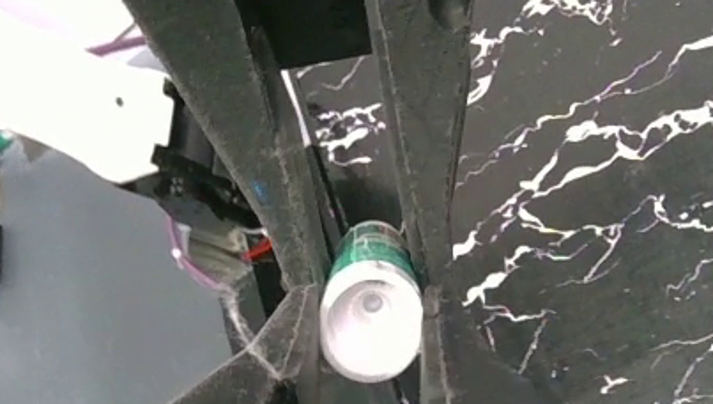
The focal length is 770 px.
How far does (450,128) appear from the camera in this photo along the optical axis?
5.93 inches

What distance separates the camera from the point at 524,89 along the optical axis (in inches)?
20.53

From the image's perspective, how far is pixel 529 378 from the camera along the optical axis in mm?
458

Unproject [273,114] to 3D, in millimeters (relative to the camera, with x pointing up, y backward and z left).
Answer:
(17, -149, 16)

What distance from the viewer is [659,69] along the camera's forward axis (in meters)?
0.467

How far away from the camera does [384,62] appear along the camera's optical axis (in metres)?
0.145

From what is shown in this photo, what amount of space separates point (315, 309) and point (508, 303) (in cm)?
36.8

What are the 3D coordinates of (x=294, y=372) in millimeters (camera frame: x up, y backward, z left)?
(-22, -99, 8)

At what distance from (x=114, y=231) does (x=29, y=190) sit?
6.83 inches

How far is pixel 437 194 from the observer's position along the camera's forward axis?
0.515 feet

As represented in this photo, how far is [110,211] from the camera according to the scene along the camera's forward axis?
30.00 inches

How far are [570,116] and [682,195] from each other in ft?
0.307

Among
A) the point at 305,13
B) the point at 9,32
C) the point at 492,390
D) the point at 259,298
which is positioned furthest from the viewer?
the point at 259,298

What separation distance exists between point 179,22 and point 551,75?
0.415 meters

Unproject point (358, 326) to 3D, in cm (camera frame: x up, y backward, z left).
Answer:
(-2.2, -13.7, -0.1)

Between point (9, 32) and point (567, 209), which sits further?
point (567, 209)

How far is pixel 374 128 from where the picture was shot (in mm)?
592

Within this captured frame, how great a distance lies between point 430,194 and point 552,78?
0.382 m

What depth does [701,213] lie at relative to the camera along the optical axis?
42.6cm

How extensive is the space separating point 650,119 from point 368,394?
10.18 inches

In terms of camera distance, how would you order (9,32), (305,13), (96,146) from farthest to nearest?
1. (96,146)
2. (9,32)
3. (305,13)

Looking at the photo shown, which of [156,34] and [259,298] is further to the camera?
[259,298]
